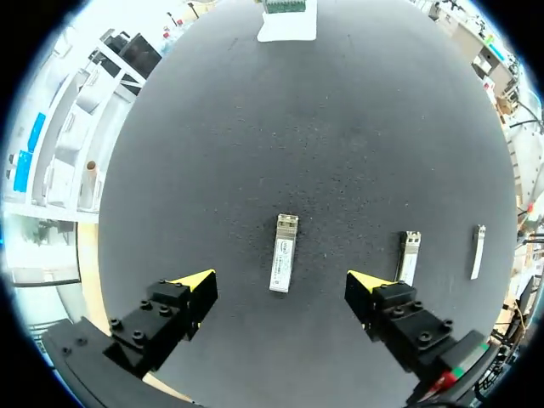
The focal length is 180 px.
the surface at x=156, y=145 vs the surface at x=414, y=319 nearer ... the surface at x=414, y=319
the surface at x=276, y=280 vs the surface at x=141, y=256 nearer ... the surface at x=276, y=280
the surface at x=263, y=76 vs the surface at x=395, y=252 nearer ... the surface at x=395, y=252
depth reading for the surface at x=380, y=103 ... 13.2 cm
dist the surface at x=141, y=256 to the surface at x=156, y=145 ... 12.8 cm
estimated 3D distance, the surface at x=395, y=252 to the surface at x=380, y=103 ... 13.8 cm
